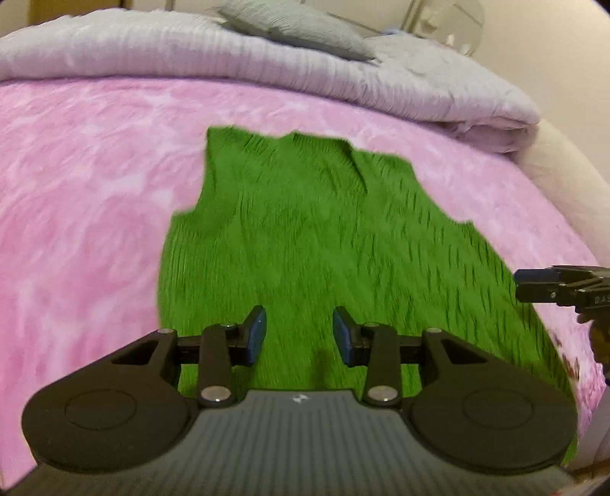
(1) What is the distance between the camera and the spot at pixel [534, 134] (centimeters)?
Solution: Around 80.0 cm.
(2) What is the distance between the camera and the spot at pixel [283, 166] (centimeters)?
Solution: Around 32.9 cm.
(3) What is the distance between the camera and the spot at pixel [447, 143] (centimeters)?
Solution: Around 68.6 cm.
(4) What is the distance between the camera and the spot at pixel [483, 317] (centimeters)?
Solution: Around 24.4 cm.
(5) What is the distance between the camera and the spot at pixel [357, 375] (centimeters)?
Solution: Around 17.2 cm.
